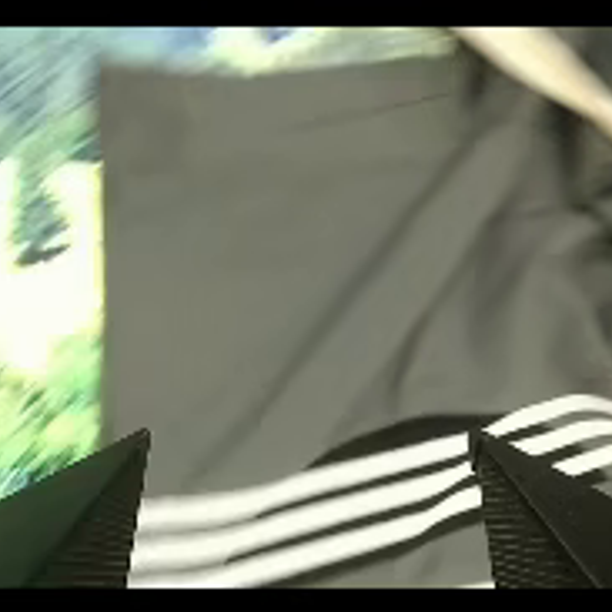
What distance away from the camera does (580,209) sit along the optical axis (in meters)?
0.484

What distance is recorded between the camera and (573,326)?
1.560 ft

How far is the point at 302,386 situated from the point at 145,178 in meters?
0.134

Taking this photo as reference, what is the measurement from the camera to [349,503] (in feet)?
1.402

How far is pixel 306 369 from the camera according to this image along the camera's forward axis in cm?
42.5

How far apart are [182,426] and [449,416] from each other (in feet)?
0.493

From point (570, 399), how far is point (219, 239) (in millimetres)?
225

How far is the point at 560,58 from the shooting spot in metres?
0.430

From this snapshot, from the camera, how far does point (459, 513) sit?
446 mm

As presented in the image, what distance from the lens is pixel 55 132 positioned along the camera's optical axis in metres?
0.395

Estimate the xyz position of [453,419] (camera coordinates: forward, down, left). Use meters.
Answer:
(0.451, 0.064, -0.082)

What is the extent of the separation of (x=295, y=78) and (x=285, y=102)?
1.5 centimetres

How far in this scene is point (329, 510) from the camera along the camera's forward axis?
42.4 centimetres

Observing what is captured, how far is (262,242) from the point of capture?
0.422 meters

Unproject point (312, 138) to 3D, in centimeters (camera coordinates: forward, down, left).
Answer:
(43.7, -9.1, -0.4)

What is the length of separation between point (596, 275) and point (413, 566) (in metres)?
0.204

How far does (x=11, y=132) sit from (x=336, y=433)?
224 mm

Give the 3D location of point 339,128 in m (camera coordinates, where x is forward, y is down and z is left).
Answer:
(0.442, -0.097, -0.018)
